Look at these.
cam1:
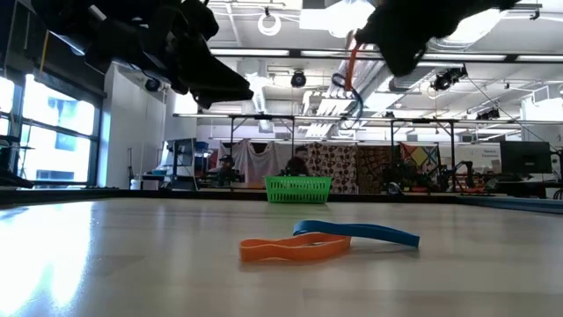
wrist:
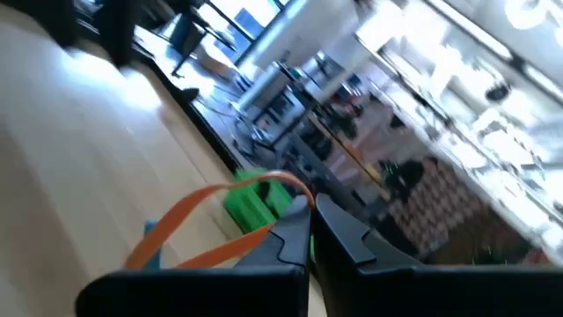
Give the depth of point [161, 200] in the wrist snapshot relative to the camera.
around 1.1 ft
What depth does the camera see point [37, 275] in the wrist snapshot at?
around 0.6 ft
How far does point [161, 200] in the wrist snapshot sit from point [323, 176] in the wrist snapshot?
around 10.9 ft
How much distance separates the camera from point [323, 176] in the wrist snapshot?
around 11.9 ft
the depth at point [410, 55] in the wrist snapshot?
around 13.1 ft
